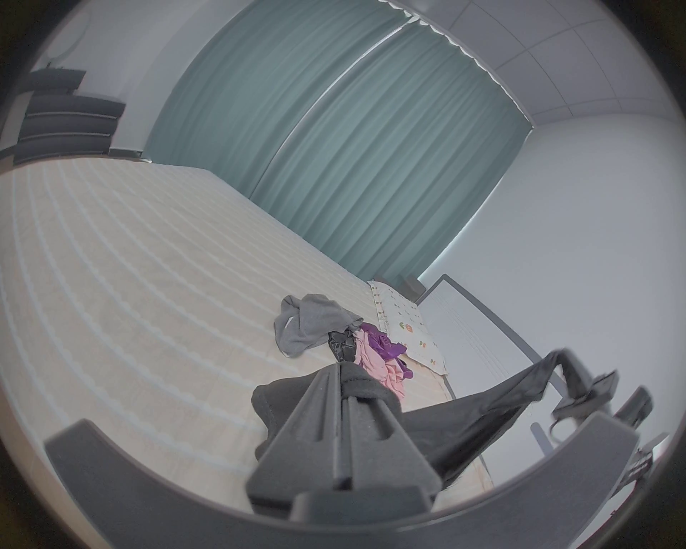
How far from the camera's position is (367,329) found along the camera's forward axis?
611 millimetres

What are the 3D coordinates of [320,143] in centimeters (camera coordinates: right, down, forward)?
(-18.2, -106.9, 130.9)

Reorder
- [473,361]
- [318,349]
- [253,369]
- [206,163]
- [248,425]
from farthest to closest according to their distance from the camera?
[206,163] > [473,361] > [318,349] > [253,369] > [248,425]

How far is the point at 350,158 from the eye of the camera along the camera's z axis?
53.36 inches

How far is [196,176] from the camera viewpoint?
0.88 m

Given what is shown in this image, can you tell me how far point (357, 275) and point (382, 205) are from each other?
2.199ft

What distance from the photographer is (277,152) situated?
1.33m

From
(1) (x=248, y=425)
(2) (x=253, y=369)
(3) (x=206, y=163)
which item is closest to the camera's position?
(1) (x=248, y=425)

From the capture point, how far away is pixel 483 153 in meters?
1.27

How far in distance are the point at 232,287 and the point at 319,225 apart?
1.19m

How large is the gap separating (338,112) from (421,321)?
5.682ft

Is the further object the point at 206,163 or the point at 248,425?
the point at 206,163

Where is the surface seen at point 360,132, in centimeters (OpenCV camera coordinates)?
(14.7, -115.7, 126.9)

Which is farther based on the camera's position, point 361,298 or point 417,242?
point 417,242

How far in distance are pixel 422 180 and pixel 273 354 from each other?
1.65 metres

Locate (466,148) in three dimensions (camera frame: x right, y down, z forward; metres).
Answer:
(1.119, -1.137, 1.273)

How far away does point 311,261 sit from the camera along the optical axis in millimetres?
1021

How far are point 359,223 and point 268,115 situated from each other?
1.24 metres

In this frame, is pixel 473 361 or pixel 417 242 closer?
pixel 473 361

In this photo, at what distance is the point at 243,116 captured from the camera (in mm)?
1187

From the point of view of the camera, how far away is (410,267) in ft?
5.63

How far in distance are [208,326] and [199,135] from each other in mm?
2003

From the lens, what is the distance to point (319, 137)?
1.29 m
